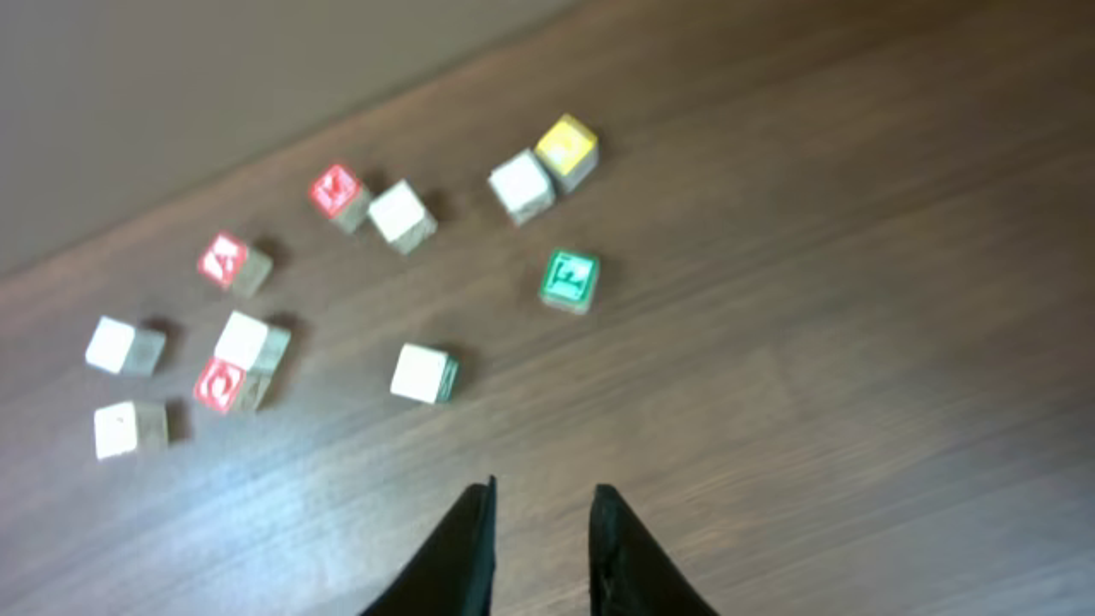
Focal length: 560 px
Could you estimate how far the bee cube seen at x=127, y=348 is from the camera in millimetres? Answer in JSON.
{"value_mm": 381}
What gripper opening do I need for the airplane cube seen at x=522, y=189 in millimetres? Answer in JSON.
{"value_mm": 35}
